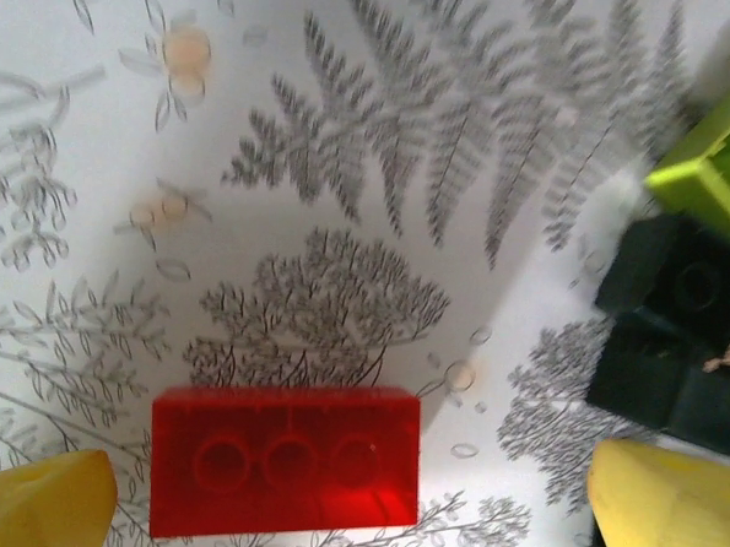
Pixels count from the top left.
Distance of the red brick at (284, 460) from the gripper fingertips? About 2.5 cm.
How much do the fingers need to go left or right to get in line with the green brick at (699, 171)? Right 9.9 cm.
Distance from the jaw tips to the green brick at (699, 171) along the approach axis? About 6.6 cm.
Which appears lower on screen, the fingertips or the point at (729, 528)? The point at (729, 528).
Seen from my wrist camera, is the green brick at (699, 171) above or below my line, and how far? Up 4.5 cm.
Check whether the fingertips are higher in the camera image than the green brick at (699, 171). No.
